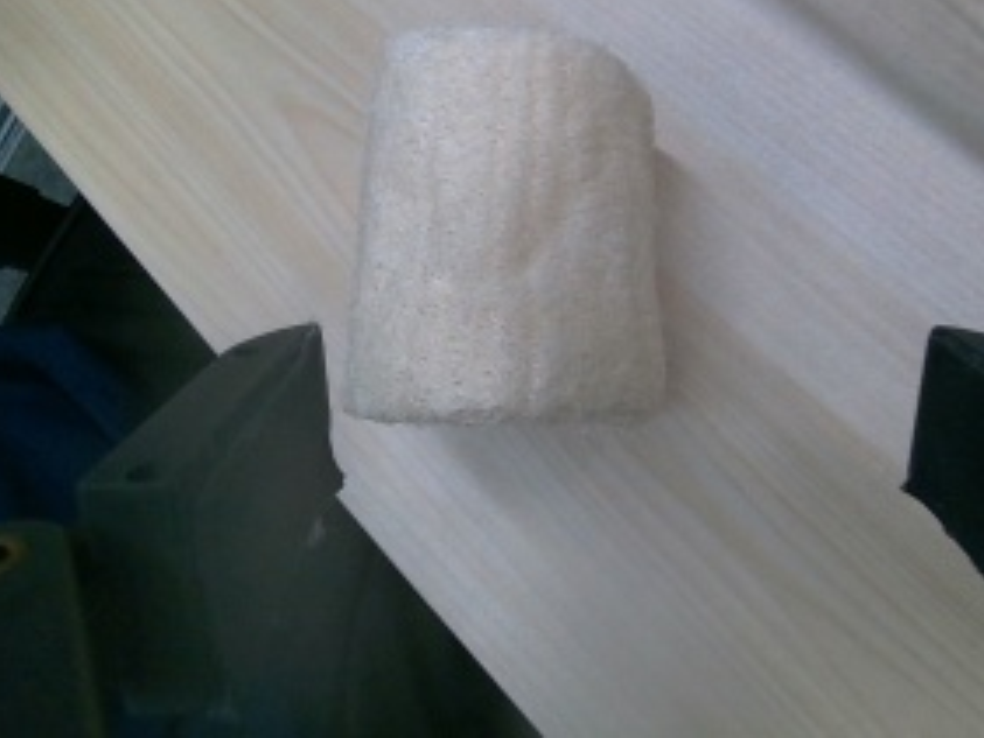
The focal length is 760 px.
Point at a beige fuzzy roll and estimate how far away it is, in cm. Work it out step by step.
Pixel: (506, 330)
Edge pixels: (504, 29), (504, 417)
Span in the image = 417 − 29 = 388 px
Physical span ≈ 7.3 cm
Depth = focal length × physical span / span in the image = 760 × 7.3 / 388 = 14.3 cm
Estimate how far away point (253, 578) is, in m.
0.074
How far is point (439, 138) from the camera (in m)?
0.143
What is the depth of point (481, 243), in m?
0.137
